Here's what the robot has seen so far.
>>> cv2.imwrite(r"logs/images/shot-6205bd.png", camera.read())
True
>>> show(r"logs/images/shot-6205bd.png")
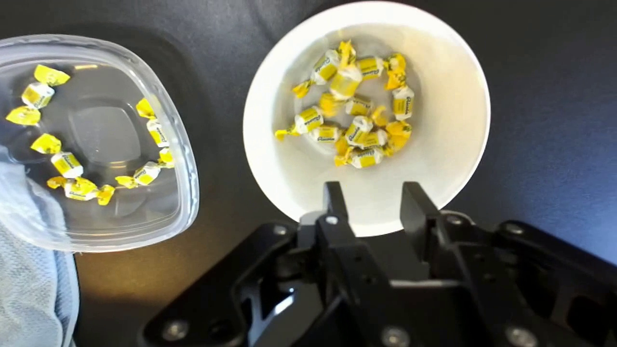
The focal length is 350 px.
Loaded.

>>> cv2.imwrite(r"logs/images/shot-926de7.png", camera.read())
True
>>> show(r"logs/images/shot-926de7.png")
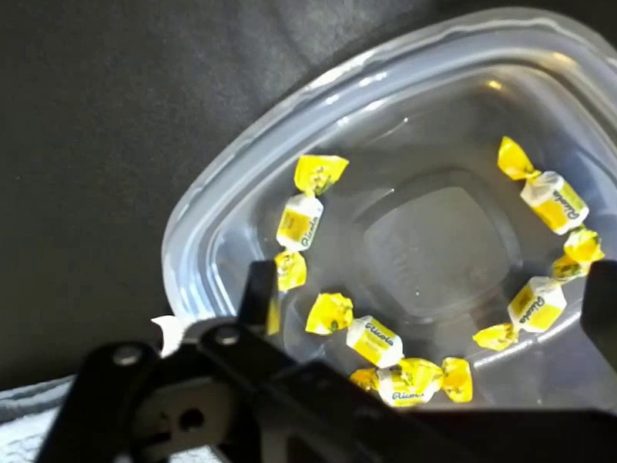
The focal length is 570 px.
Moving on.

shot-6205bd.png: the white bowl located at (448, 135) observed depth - 0.257 meters.
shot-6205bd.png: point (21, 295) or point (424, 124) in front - Point (424, 124).
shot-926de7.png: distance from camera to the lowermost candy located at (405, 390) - 0.250 meters.
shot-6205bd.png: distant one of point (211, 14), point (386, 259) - Point (386, 259).
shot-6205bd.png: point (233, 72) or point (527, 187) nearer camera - Point (233, 72).
